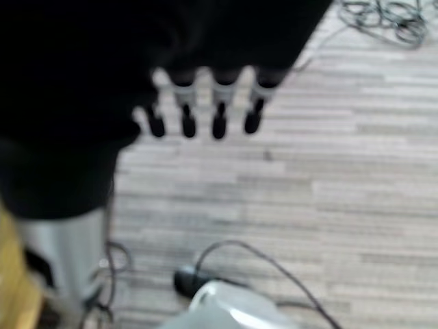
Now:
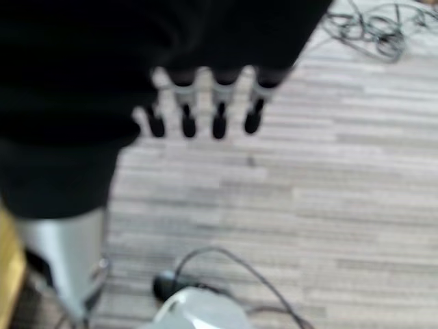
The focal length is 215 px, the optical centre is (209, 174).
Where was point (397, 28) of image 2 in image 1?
[417, 13]
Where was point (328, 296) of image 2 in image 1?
[352, 291]
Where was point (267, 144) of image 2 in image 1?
[284, 137]
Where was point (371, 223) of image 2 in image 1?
[397, 215]
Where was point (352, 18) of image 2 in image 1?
[368, 5]
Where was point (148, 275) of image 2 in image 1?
[168, 270]
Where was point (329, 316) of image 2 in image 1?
[354, 311]
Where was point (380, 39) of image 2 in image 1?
[399, 25]
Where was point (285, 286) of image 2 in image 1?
[307, 281]
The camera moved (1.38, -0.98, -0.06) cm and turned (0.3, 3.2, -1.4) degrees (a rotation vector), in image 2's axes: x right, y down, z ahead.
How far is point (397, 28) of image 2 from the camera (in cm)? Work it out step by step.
In image 1: (417, 13)
Lens distortion: too large to triangulate
Depth ≈ 93.2 cm
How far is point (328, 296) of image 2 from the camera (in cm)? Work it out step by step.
In image 1: (352, 291)
Lens distortion: small
Without the rotation = (352, 291) rotated by (-0.3, -3.2, 1.4) degrees = (333, 292)
Parallax in x = 333 − 328 = 5 px, too small to triangulate
Depth ≈ 52.4 cm
